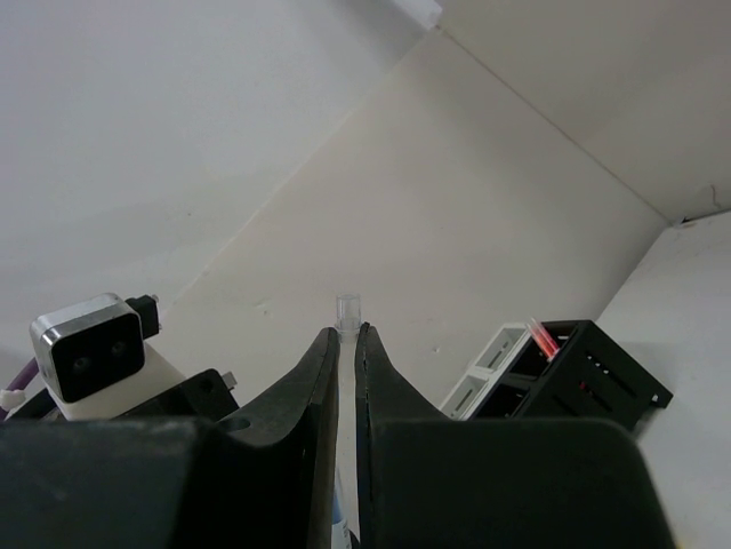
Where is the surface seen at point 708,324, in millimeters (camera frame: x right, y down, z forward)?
(407, 56, 532)

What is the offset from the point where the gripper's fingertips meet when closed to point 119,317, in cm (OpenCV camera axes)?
(-11.4, 0.0, 6.5)

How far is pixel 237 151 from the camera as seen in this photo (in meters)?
0.769

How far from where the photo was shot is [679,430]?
458mm

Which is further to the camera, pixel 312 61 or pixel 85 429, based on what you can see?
pixel 312 61

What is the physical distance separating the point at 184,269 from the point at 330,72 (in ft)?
1.406

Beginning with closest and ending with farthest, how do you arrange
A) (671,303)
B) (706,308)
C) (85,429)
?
1. (85,429)
2. (706,308)
3. (671,303)

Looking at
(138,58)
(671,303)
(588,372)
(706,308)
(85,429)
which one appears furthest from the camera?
(138,58)

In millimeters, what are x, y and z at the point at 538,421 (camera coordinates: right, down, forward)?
(13, 11, 33)

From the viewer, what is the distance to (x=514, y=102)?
82.6 centimetres

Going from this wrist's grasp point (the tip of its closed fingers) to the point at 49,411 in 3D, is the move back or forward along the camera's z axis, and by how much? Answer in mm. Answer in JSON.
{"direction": "forward", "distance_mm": 105}

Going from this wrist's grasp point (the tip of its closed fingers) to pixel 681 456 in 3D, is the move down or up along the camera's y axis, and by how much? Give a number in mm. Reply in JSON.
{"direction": "down", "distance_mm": 155}

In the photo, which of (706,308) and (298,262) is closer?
(706,308)

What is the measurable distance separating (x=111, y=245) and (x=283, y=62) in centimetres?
43.0

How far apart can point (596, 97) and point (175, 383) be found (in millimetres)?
750

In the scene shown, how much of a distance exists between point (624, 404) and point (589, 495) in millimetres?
544

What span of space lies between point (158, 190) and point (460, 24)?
1.961 feet

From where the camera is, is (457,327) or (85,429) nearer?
(85,429)

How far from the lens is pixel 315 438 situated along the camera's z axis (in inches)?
2.55

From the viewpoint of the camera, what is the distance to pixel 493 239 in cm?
78.9

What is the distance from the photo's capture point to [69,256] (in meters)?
0.720

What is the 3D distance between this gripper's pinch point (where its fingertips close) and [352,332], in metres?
0.011

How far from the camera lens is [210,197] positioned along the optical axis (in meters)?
0.755

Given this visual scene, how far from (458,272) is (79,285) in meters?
0.622

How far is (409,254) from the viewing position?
0.772 metres

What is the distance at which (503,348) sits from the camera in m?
0.683

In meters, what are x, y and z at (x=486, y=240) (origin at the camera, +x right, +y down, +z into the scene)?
(0.206, -0.064, 0.787)
